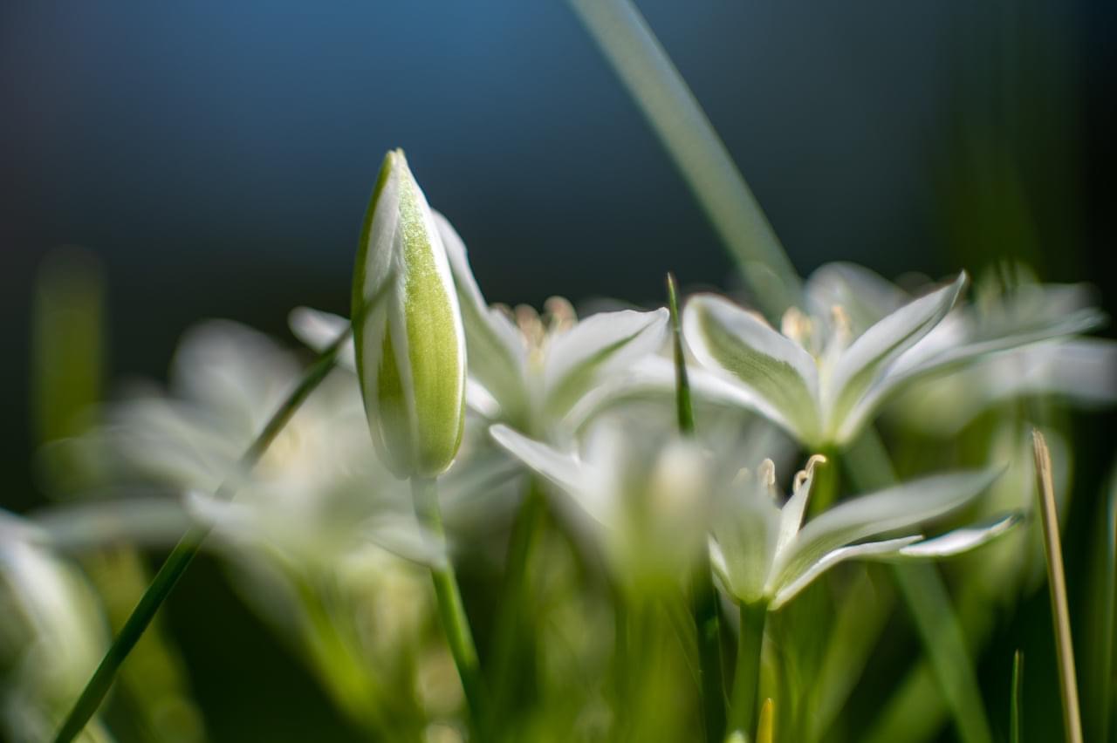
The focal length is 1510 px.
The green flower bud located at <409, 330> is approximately 7 mm in width.
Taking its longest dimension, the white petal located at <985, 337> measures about 21 mm.
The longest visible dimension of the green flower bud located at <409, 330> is 20 mm.
